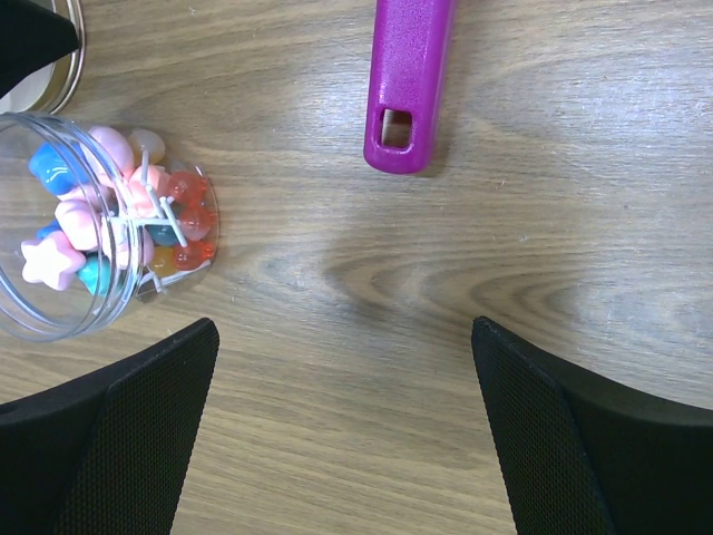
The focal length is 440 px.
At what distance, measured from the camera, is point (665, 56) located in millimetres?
131

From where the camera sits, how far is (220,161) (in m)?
0.19

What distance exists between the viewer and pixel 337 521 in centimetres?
21.8

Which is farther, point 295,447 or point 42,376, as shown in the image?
point 42,376

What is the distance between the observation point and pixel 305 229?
18.5cm

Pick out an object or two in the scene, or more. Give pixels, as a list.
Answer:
- small clear jar (67, 323)

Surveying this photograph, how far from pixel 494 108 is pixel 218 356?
0.546 feet

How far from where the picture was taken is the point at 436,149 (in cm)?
16.0

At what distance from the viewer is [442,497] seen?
19.5 centimetres

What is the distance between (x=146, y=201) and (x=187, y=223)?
19 mm

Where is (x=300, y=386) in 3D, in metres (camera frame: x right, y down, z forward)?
(-0.028, 0.055, 0.205)

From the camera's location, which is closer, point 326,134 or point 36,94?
point 326,134

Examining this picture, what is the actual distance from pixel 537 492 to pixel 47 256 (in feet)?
0.64

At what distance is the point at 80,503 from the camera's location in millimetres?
77

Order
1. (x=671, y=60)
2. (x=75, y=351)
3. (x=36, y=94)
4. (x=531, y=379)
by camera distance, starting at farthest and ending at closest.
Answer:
(x=75, y=351)
(x=36, y=94)
(x=671, y=60)
(x=531, y=379)

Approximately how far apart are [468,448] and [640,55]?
0.16 meters

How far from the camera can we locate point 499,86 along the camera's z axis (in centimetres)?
14.8

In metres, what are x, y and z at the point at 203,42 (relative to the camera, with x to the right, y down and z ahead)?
(-0.065, -0.094, 0.179)
